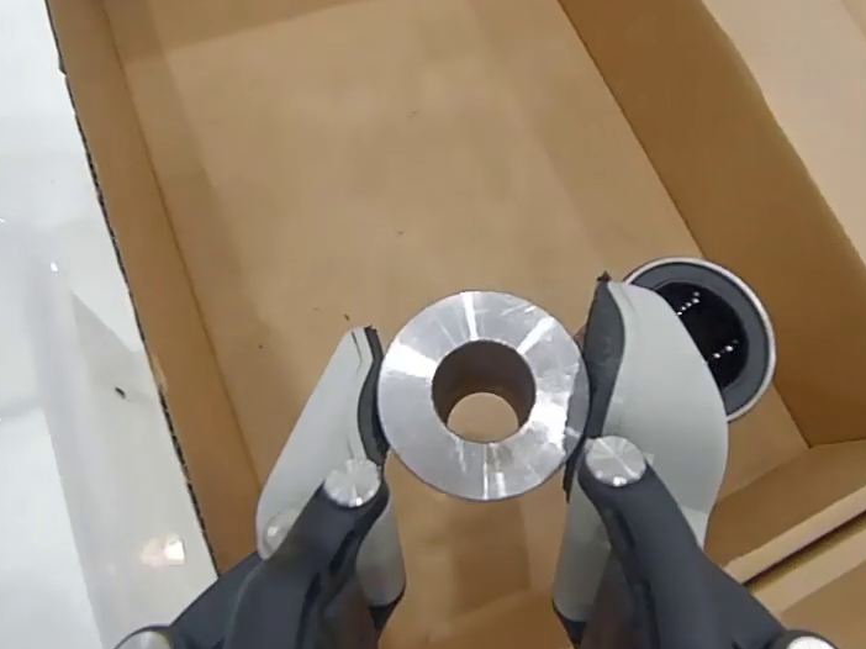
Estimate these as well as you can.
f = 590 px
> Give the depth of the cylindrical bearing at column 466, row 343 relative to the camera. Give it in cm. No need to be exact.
Roughly 11 centimetres.
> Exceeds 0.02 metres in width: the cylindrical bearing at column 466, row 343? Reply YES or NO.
YES
